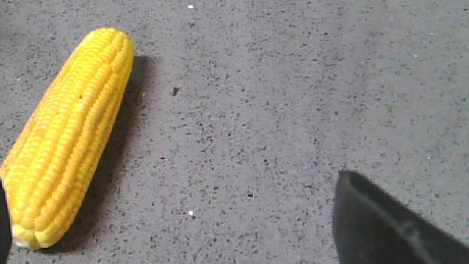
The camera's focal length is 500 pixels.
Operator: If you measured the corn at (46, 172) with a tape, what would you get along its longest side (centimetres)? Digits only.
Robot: 15.4
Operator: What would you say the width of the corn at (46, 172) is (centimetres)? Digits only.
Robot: 4.7
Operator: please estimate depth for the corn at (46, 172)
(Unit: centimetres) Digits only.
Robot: 26.9
